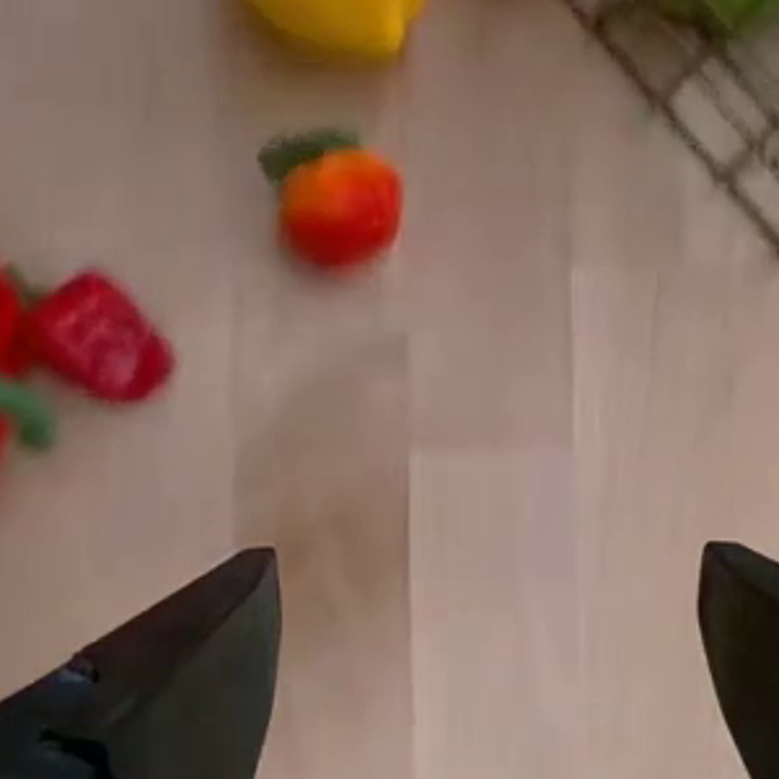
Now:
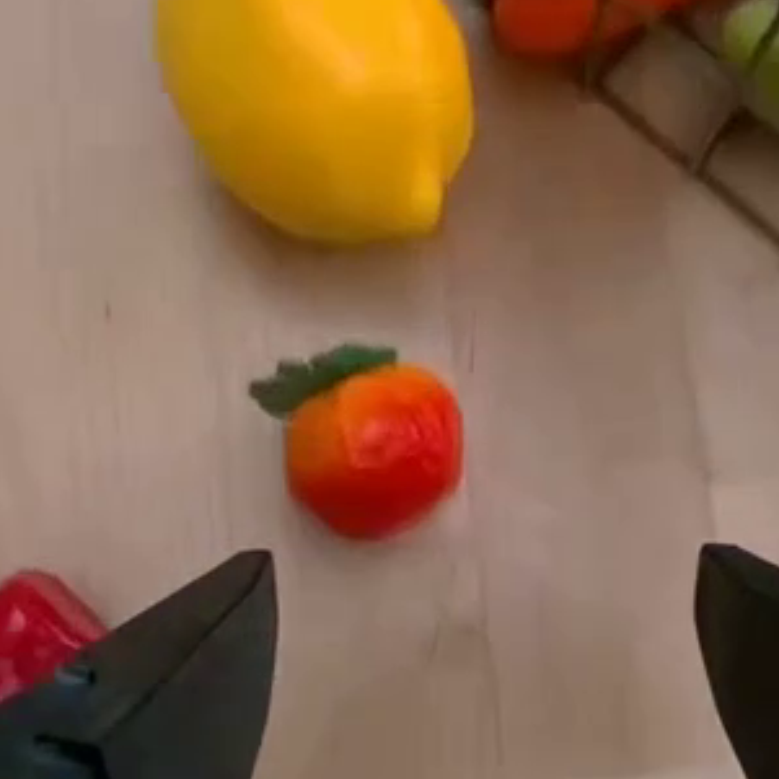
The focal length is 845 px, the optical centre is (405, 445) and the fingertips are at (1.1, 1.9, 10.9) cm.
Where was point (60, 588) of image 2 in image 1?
[118, 282]
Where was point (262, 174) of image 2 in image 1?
out of view
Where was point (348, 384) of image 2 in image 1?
[325, 159]
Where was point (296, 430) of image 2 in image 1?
[286, 187]
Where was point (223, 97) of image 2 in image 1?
out of view
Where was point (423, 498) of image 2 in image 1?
[371, 248]
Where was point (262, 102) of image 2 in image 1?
out of view
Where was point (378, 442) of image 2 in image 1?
[345, 201]
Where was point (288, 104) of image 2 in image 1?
out of view
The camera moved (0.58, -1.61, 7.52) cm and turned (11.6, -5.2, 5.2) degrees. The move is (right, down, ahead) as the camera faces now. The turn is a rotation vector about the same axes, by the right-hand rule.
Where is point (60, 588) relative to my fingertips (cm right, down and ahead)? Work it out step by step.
Same point in image 1: (118, 282)
Lens distortion: small
Corrected for the turn = (118, 282) rotated by (-11.6, 5.2, -5.2) degrees = (200, 479)
Parallax in x = 200 - 60 = 140 px
Pixels from centre = 200 - 405 = -205 px
Depth = (focal length · move right - pixels from centre · move ahead) / parallax = (845 · 0.58 - (-205) · 7.52) / 140 = (490.1 - (-1541.6)) / 140 = 2031.7 / 140 = 14.5 cm
Right of the camera = (x - centre x) · depth / focal length = (60 - 405) · 14.5 / 845 = -5.9 cm
Down from the camera = (y - centre y) · depth / focal length = (588 - 445) · 14.5 / 845 = 2.5 cm
Offset = (right, down, depth) - fingertips = (-5.9, 2.5, 14.5) - (1.1, 1.9, 10.9) = (-7.0, 0.6, 3.6) cm
Between the fingers? no
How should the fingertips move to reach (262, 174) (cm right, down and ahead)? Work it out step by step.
Same point in image 1: out of view, so can't triangulate
Estimated depth ≈ 15.2 cm
Right of the camera = (x - centre x) · depth / focal length = (262 - 405) · 15.2 / 845 = -2.6 cm
Down from the camera = (y - centre y) · depth / focal length = (174 - 445) · 15.2 / 845 = -4.9 cm
Offset = (right, down, depth) - fingertips = (-2.6, -4.9, 15.2) - (1.1, 1.9, 10.9) = (-3.7, -6.8, 4.3) cm
Between the fingers? no
